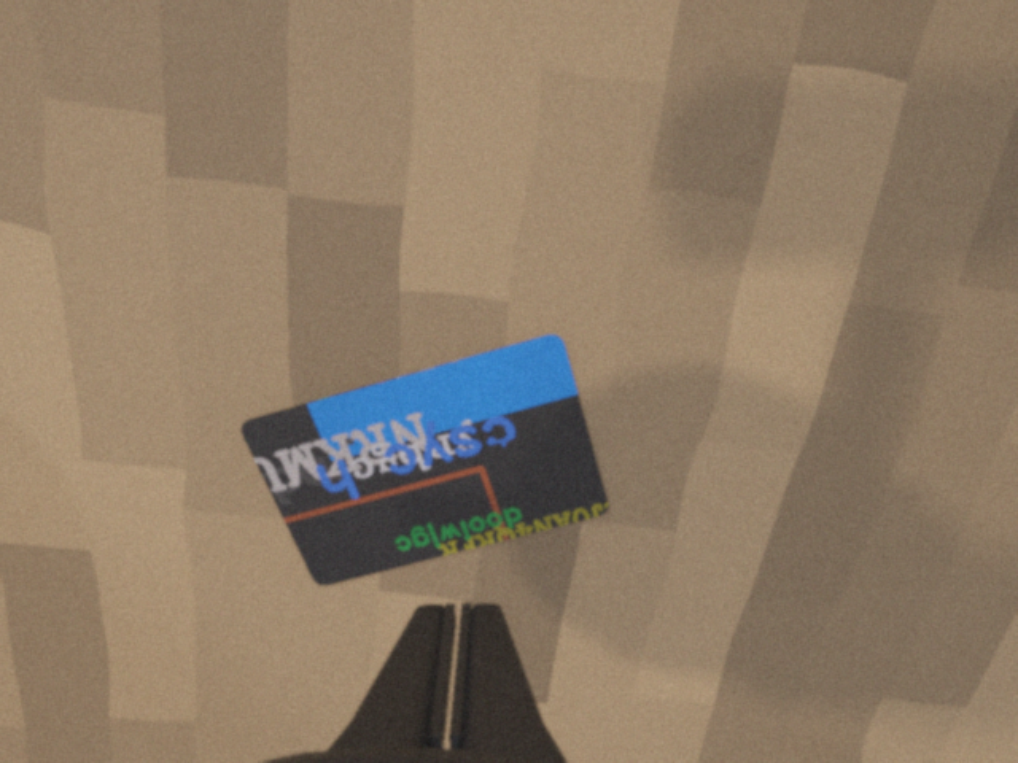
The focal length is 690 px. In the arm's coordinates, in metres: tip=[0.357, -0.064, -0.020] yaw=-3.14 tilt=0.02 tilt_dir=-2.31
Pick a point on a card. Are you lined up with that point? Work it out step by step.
Card: pixel (431, 461)
Spot straight below the gripper: (474, 420)
Gap right in the image ≈ -0.012 m
Gap up in the image ≈ -0.011 m
Image right, in the arm's axes = (cos(yaw), sin(yaw)) = (cos(-3.14), sin(-3.14)) = (-1.000, -0.002)
Image up, in the arm's axes = (-sin(yaw), cos(yaw)) = (0.002, -1.000)
Move = gap right × image right + gap up × image up = -0.012 × (-1.000, -0.002) + (-0.011) × (0.002, -1.000) = (0.012, 0.011) m
Target = tip + move = (0.357, -0.064) + (0.012, 0.011) = (0.369, -0.053) m
Distance to move = √(0.012² + 0.011²) = 0.016 m
Lined up (within 0.02 m)? 0.016 < 0.02, so yes
